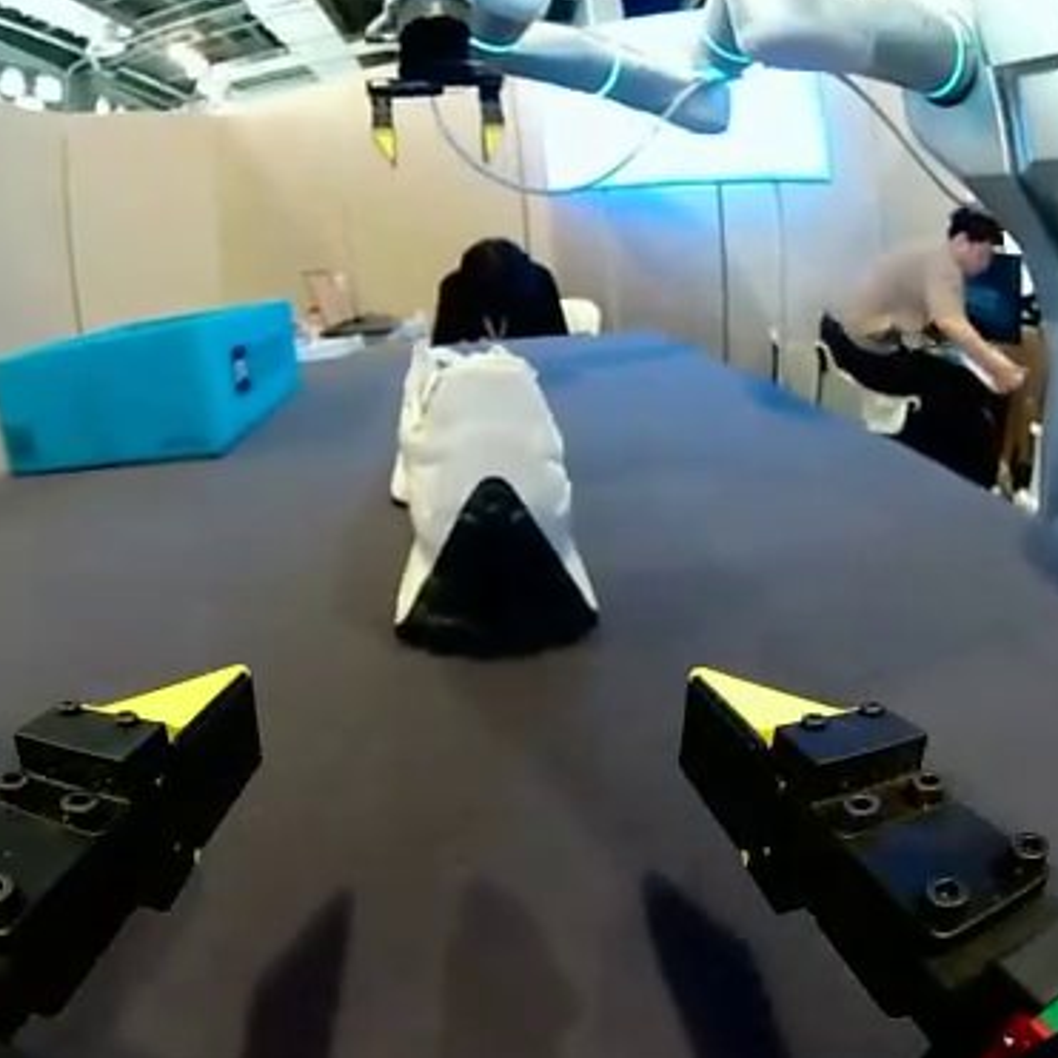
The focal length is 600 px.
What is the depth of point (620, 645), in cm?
24.8
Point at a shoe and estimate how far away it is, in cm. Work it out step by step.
Pixel: (494, 586)
Edge pixels: (411, 522), (570, 487)
Span in the image = √((570 - 411)² + (522 - 487)²) = 163 px
Actual span ≈ 6.9 cm
Distance from the camera = focal length · actual span / span in the image = 600 · 6.9 / 163 = 25.4 cm
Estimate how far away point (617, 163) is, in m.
1.928
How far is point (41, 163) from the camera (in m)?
1.775
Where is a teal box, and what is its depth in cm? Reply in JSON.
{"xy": [172, 386], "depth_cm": 55.1}
